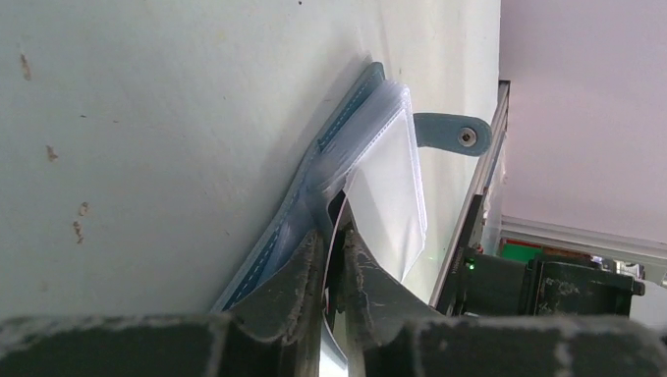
How far back from the lens is the surface at (x=508, y=282)? Tell me briefly.
The surface at (x=508, y=282) sits about 16 inches away.
What's the range from the camera to the surface at (x=3, y=41)? Tell me briefly.
Around 3 inches.
Okay, how far behind the surface at (x=56, y=162) does the surface at (x=517, y=293) sit? Tell me briefly.
Estimated 13 inches.
Depth estimate for the surface at (x=318, y=234), please. Tell me briefly.
That's 5 inches.
Could you estimate how far the surface at (x=351, y=179) is from the camera? Tell me briefly.
Approximately 6 inches.
Along the viewing direction, how far away is the surface at (x=91, y=37)? Tell me briefly.
Its depth is about 3 inches.
How long would a straight line from the surface at (x=3, y=41) to the surface at (x=318, y=234) be? Tell me briefly.
It's about 4 inches.
